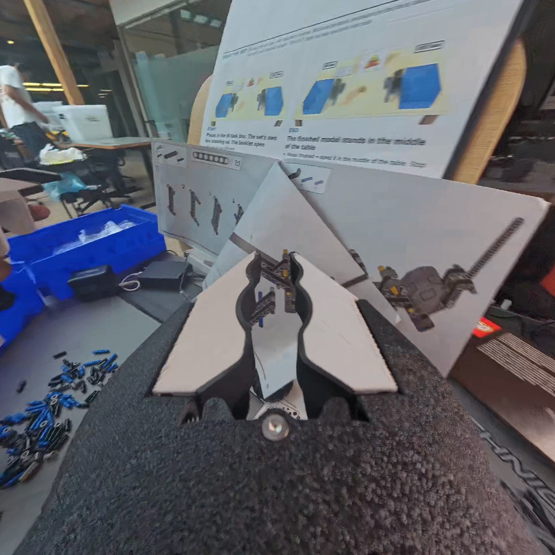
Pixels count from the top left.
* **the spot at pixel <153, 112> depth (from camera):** 4.95 m
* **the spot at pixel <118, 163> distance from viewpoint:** 3.08 m
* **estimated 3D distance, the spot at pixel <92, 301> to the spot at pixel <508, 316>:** 1.88 m
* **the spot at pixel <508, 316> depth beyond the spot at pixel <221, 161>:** 1.04 m
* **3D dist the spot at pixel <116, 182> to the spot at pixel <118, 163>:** 0.28 m
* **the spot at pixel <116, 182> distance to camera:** 3.23 m
